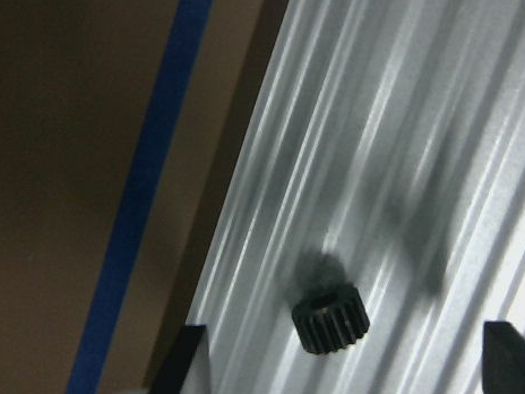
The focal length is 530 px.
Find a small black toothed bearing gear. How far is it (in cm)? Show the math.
Position in the image: (330, 319)
Edge pixels: (297, 332), (363, 308)
Apparent span = sqrt((363 - 297)^2 + (332 - 308)^2) = 70 px
Actual span: about 2.1 cm
Depth = focal length * actual span / apparent span = 530 * 2.1 / 70 = 15.9 cm
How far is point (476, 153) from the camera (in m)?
0.162
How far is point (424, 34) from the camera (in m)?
0.157
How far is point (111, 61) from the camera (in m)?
0.162
